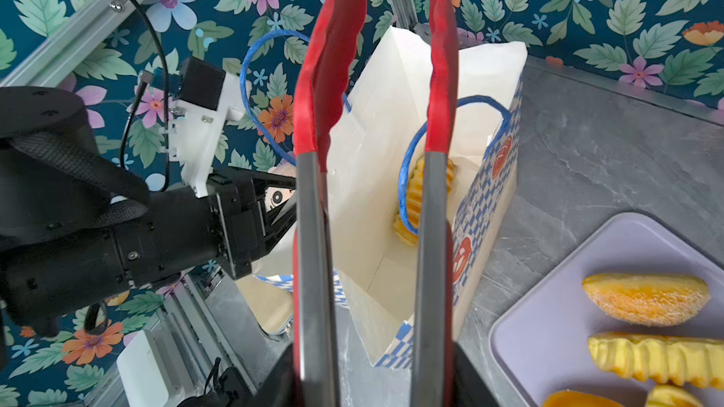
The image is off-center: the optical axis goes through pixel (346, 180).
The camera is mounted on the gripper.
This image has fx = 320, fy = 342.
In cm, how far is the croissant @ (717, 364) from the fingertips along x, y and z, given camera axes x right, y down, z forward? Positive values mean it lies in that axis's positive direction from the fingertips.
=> (32.9, 11.8, 20.7)
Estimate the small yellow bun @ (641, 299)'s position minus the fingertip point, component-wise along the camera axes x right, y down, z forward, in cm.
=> (29.3, 7.5, 25.0)
